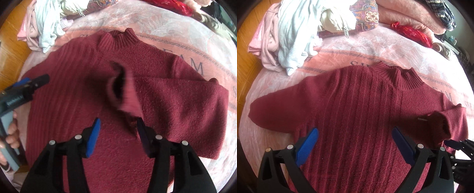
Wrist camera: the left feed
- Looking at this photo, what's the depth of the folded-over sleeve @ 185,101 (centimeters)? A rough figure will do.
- Maybe 13 cm.
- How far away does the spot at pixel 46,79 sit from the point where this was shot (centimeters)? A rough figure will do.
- 12 cm or so.
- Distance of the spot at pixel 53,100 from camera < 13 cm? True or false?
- false
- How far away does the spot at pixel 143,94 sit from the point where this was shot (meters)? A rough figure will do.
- It's roughly 0.15 m from the lens.
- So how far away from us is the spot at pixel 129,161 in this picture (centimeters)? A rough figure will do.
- Depth: 14 cm.
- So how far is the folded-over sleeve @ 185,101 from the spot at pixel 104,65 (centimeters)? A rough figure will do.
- Just about 18 cm.
